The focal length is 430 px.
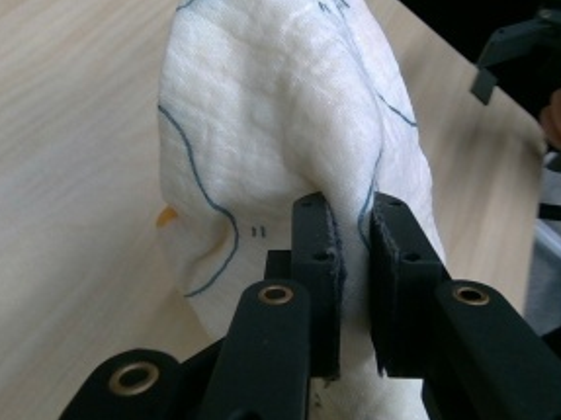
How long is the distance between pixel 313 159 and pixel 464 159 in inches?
10.43

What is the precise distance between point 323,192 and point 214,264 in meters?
0.047

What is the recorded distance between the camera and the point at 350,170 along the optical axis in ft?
0.302

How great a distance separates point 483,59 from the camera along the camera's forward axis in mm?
257

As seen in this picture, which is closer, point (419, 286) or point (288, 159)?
point (419, 286)

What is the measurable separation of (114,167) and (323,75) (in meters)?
0.146

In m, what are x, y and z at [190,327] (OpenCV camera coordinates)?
(-0.039, 0.052, 0.191)

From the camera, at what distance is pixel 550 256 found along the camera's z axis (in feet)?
5.038

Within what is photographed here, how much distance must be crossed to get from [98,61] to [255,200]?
0.555 feet

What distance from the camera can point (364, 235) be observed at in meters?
0.094

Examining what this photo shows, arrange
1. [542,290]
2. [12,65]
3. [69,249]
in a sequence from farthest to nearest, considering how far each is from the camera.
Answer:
[542,290], [12,65], [69,249]

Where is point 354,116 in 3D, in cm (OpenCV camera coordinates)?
(1.6, -2.0, 9.1)

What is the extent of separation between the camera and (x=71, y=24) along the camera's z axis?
0.232 m

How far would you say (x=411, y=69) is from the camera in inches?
13.42

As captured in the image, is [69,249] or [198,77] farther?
[69,249]

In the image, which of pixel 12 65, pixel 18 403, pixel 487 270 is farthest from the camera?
pixel 487 270

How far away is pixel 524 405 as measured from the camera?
0.154ft

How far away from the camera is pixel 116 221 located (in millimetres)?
198

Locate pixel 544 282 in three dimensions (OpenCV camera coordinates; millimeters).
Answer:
(954, 262, 1469)

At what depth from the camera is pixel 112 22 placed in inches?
9.56

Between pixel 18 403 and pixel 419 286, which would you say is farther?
pixel 18 403

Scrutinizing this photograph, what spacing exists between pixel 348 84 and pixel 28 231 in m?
0.153

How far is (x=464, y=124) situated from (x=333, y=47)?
0.285 m
